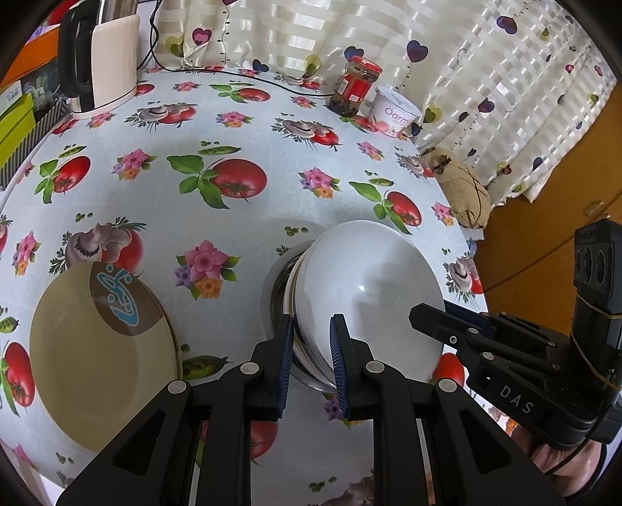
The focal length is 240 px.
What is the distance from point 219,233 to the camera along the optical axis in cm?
21.8

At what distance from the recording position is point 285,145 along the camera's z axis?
314mm

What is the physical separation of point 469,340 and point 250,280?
0.176m

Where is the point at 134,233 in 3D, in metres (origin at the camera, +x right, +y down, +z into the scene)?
(-0.168, -0.027, 0.185)

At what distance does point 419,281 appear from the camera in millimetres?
167

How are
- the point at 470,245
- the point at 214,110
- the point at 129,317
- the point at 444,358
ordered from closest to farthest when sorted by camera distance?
the point at 129,317 < the point at 444,358 < the point at 214,110 < the point at 470,245

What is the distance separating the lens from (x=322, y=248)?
145 millimetres

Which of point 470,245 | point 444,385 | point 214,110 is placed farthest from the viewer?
point 470,245

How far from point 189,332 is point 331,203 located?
21.4 centimetres

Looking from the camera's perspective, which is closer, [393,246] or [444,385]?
[444,385]

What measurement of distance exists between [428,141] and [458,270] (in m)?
0.508

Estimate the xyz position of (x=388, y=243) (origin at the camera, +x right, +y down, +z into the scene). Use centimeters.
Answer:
(5.7, -1.3, 16.8)

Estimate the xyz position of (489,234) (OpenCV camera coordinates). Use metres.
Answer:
(0.800, -0.120, 0.840)

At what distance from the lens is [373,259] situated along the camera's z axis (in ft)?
0.564

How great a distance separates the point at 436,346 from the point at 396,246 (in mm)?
78

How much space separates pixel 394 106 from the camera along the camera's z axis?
390 millimetres

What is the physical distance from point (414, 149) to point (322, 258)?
474 millimetres

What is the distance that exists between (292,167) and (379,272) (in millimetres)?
192

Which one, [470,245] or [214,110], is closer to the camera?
[214,110]

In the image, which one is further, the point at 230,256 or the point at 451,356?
the point at 451,356

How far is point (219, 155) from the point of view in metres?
0.265

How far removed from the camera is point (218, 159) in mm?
260

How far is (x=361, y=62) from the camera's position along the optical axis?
1.045ft
